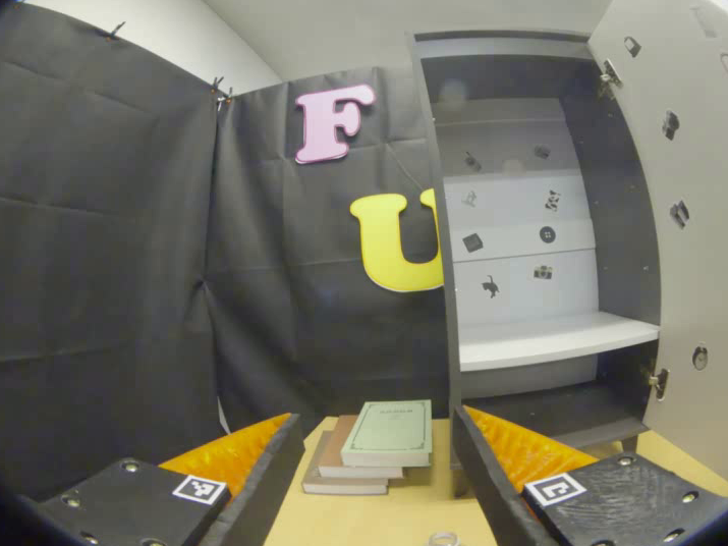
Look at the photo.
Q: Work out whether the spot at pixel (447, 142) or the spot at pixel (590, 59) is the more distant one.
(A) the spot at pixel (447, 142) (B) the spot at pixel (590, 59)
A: (A) the spot at pixel (447, 142)
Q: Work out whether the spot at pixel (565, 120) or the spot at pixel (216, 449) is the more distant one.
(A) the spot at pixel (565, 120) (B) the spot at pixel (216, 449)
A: (A) the spot at pixel (565, 120)
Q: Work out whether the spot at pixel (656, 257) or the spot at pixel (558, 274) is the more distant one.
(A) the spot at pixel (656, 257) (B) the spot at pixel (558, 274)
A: (B) the spot at pixel (558, 274)
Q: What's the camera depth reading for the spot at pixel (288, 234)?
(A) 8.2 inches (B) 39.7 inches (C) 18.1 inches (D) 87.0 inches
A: (B) 39.7 inches
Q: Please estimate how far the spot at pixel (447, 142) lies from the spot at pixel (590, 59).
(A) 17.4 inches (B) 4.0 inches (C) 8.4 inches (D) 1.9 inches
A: (A) 17.4 inches
